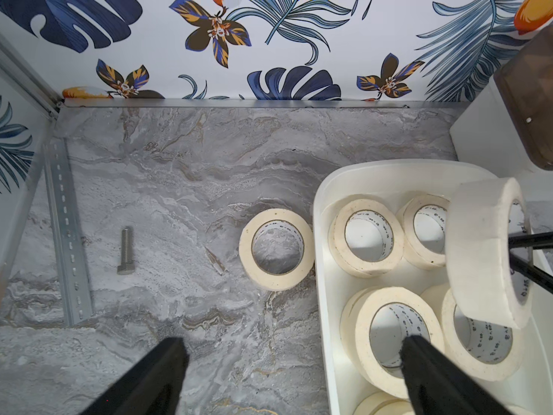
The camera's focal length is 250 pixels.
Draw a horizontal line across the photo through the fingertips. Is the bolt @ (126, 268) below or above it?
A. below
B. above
B. above
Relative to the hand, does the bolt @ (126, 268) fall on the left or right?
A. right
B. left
B. left
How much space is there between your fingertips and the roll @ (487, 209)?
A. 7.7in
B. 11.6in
A. 7.7in
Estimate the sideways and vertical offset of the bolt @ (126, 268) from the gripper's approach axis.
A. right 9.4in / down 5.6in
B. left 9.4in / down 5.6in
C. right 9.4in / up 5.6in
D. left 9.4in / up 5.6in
B. left 9.4in / down 5.6in
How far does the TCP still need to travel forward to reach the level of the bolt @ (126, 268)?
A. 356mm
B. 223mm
B. 223mm
